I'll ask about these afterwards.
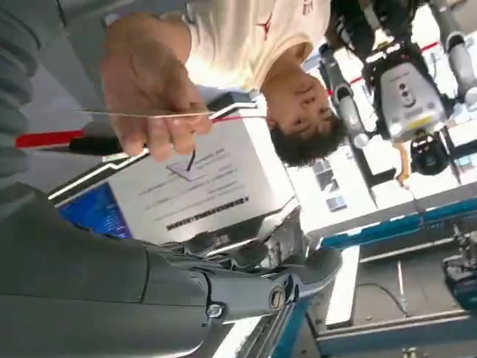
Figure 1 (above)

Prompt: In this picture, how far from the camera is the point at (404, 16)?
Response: 5.5 ft.

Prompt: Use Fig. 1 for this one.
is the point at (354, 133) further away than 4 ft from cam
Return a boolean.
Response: True

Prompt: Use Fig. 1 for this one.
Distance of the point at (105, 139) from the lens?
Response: 3.6 ft.

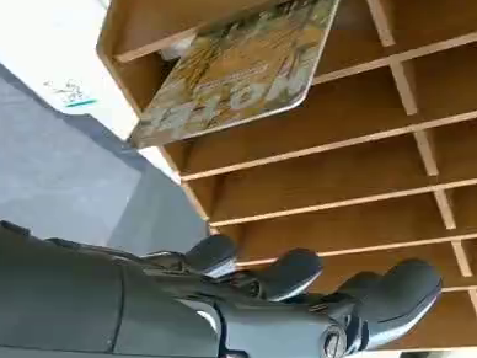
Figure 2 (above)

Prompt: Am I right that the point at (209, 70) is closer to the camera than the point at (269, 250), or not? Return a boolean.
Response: True

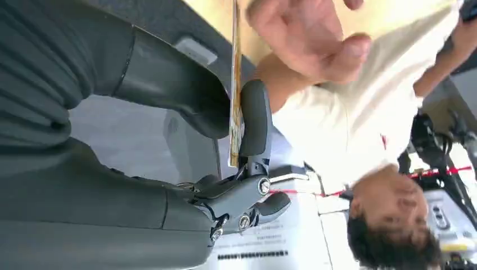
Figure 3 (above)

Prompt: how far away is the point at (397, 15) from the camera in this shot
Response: 1.6 ft.

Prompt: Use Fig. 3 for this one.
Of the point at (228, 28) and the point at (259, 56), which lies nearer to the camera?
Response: The point at (228, 28).

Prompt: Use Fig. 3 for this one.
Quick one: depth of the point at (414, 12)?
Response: 1.6 ft.

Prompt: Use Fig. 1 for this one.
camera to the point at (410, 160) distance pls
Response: 5.7 ft.

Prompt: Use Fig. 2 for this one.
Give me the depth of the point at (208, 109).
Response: 0.4 ft.

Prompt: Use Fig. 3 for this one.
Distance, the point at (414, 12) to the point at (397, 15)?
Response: 0.1 ft.

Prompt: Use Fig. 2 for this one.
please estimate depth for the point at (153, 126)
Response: 0.5 ft.

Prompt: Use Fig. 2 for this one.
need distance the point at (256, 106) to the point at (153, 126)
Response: 0.1 ft.

